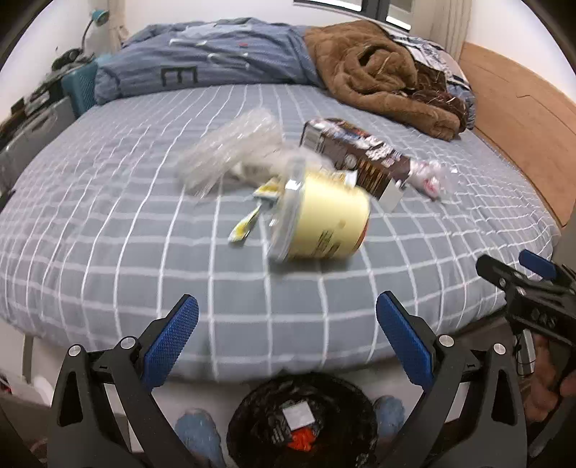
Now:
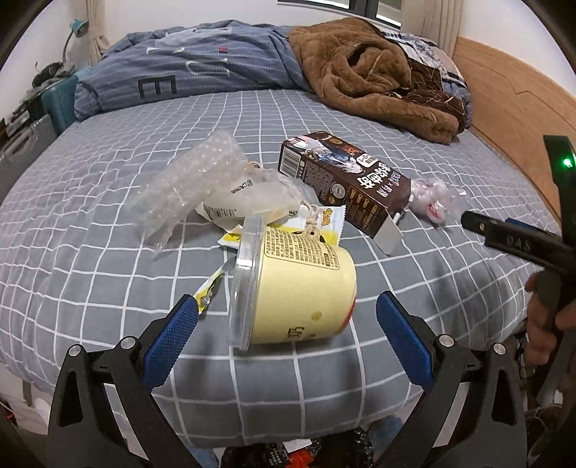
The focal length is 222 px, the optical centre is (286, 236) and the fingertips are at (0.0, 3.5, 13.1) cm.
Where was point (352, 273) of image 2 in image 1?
[366, 203]
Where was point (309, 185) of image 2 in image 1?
[326, 157]
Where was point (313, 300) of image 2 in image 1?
[339, 211]
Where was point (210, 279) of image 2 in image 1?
[249, 215]
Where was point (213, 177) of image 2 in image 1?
[254, 140]
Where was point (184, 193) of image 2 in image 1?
[228, 151]
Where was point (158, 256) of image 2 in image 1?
[199, 204]
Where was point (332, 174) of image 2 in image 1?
[345, 149]
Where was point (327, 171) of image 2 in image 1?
[341, 146]
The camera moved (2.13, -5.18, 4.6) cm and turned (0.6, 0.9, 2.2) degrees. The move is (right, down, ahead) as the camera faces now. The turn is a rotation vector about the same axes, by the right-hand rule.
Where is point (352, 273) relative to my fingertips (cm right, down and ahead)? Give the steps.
In image 1: (366, 203)
Lens distortion: too large to triangulate
Depth ≈ 12.6 cm
Right of the camera ≈ 4.0 cm
Down from the camera ≈ 2.2 cm
From the fingertips = (right, down, depth) - fingertips = (4.0, 2.2, 12.6) - (0.0, 3.5, 13.1) = (4.0, -1.3, -0.5) cm
Between the fingers? maybe
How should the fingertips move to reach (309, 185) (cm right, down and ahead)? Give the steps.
In image 1: (326, 157)
Lens distortion: too large to triangulate
Depth ≈ 26.2 cm
Right of the camera ≈ 2.8 cm
Down from the camera ≈ -6.2 cm
From the fingertips = (right, down, depth) - fingertips = (2.8, -6.2, 26.2) - (0.0, 3.5, 13.1) = (2.8, -9.7, 13.1) cm
Between the fingers? no
